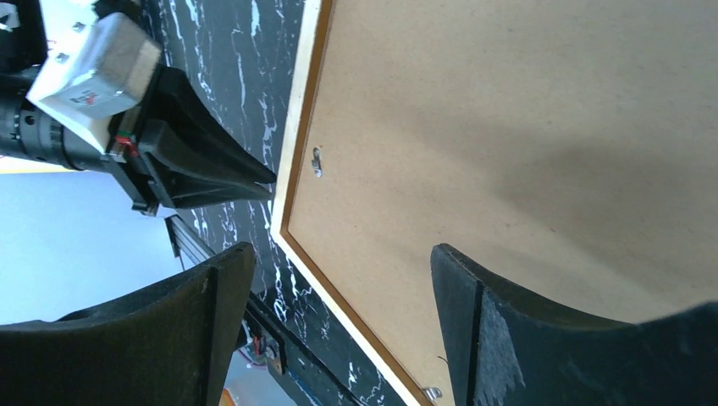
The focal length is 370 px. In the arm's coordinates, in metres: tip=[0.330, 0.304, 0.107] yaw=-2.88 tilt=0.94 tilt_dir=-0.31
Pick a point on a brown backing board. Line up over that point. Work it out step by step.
Brown backing board: at (512, 118)
Going straight down, the gripper lands at: (455, 199)
Error right in the picture ≈ 0.025 m
Error up in the picture ≈ 0.046 m
Picture right, in the arm's axes = (cos(yaw), sin(yaw)) = (cos(-2.88), sin(-2.88)) = (-0.966, -0.259)
Picture up, in the arm's axes = (-sin(yaw), cos(yaw)) = (0.259, -0.966)
Move = error right × picture right + error up × picture up = 0.025 × (-0.966, -0.259) + 0.046 × (0.259, -0.966) = (-0.012, -0.051) m
New position = tip + move = (0.330, 0.304) + (-0.012, -0.051) = (0.318, 0.253) m
Length of the move = √((-0.012)² + (-0.051)²) = 0.052 m
Already lined up (within 0.02 m)? 0.052 ≥ 0.02, so no
